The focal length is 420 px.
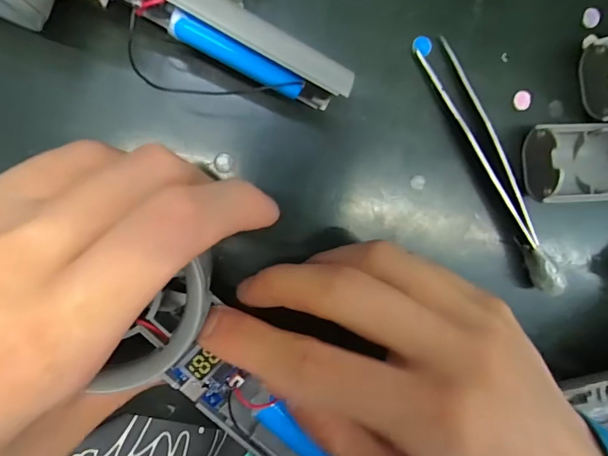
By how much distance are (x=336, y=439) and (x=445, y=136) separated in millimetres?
131

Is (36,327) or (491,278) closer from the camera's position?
(36,327)

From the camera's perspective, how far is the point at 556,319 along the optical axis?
0.20 meters

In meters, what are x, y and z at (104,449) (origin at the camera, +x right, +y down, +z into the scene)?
(-0.131, 0.145, 0.272)

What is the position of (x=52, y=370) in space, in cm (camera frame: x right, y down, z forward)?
(-5.6, 3.2, 9.3)

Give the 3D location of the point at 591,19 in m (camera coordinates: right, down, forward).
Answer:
(0.130, -0.094, 0.188)

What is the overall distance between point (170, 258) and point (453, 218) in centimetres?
13.8

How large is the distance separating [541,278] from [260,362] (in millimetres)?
134

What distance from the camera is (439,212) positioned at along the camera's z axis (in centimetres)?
18.9

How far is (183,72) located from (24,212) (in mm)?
96

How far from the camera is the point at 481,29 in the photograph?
0.596 feet

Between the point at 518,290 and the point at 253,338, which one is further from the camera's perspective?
the point at 518,290

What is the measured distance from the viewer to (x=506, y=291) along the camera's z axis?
205 millimetres

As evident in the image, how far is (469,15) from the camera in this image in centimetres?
18.0

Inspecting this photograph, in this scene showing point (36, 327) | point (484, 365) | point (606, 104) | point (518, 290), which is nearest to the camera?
point (36, 327)

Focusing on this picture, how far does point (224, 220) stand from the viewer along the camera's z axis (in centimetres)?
10.5

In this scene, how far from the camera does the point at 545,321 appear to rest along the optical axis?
20.5cm

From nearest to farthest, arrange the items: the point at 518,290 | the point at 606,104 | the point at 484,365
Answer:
the point at 484,365
the point at 606,104
the point at 518,290

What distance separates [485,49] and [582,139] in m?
0.06

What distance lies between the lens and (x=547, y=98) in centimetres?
19.0

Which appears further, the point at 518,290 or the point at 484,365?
the point at 518,290

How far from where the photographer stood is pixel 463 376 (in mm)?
117

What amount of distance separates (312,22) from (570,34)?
11.9 cm
